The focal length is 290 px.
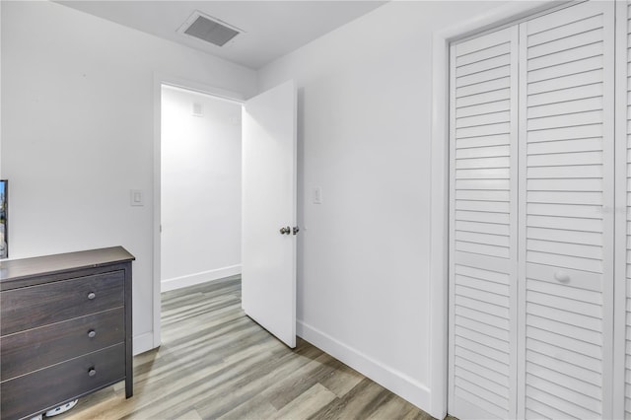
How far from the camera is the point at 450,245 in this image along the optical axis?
1593 mm

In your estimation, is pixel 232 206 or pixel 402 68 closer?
pixel 402 68

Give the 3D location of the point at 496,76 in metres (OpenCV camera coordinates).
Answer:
(0.88, -0.65, 1.40)

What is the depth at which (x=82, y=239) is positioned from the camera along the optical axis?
199 cm

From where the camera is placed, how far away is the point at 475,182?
1490 millimetres

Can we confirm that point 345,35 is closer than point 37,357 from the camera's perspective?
No

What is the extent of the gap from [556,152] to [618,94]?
269 millimetres

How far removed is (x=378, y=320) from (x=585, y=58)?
5.50 ft

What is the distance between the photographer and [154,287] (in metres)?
2.30

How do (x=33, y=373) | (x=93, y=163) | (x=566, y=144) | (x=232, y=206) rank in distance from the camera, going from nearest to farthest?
(x=566, y=144) < (x=33, y=373) < (x=93, y=163) < (x=232, y=206)

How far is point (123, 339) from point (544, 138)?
2.47m

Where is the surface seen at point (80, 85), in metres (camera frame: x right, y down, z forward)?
(-1.60, -0.85, 1.97)

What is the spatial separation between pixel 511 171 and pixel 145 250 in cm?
248

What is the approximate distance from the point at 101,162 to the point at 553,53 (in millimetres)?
2694

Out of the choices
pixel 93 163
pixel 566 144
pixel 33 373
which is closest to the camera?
pixel 566 144

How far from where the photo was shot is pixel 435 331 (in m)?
1.59

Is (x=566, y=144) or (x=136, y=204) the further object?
(x=136, y=204)

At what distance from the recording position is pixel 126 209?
7.13 feet

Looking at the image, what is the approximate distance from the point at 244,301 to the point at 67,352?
152 cm

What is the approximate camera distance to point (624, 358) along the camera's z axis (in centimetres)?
111

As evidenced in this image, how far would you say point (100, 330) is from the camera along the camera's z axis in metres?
1.66

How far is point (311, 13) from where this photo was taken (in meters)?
1.93

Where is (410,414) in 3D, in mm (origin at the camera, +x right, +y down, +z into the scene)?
(532, 1144, 1621)
